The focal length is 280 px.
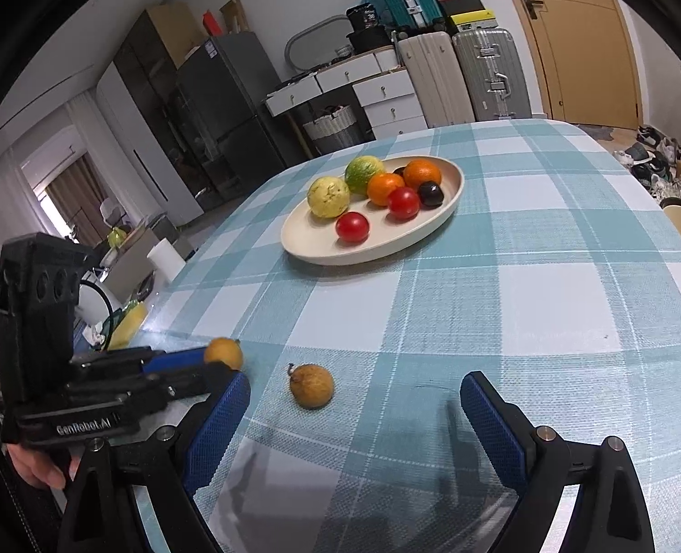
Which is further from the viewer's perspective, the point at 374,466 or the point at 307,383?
the point at 307,383

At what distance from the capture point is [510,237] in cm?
19.4

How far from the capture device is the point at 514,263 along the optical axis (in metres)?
0.174

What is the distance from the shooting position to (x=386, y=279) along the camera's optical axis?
21.7 cm

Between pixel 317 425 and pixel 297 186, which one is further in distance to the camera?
pixel 297 186

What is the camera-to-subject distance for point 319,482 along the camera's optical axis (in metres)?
0.121

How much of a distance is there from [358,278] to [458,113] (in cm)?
184.6

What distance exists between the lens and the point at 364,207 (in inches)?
12.36

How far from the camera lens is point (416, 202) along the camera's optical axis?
0.822 ft

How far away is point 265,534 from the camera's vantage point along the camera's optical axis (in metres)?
0.103

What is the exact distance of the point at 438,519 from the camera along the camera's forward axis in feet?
0.278

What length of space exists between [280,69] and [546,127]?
234.1 centimetres

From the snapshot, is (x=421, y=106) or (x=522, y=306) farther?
(x=421, y=106)

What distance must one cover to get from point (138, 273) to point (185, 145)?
196.4cm

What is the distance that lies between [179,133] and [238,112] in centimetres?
94.6

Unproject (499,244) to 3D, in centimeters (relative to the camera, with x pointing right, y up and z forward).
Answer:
(12.3, 2.7, 19.4)

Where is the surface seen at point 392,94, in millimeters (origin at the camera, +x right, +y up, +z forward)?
(319, 1211, 1543)
